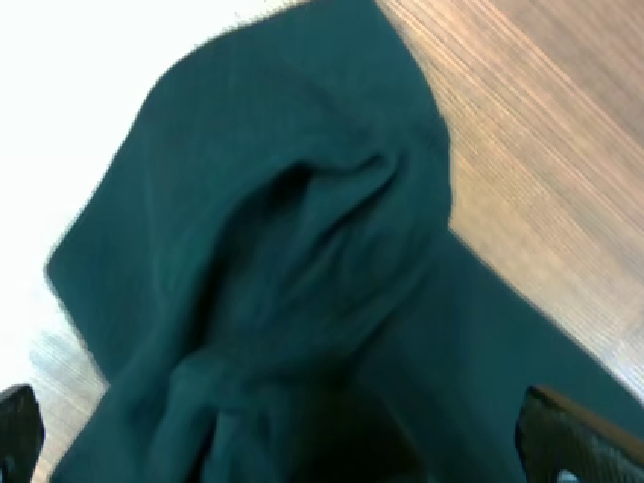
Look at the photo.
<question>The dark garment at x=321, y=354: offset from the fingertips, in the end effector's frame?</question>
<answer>1.5 centimeters right; 5.4 centimeters down; 8.2 centimeters forward</answer>
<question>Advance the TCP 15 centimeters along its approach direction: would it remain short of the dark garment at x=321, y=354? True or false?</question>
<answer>false</answer>
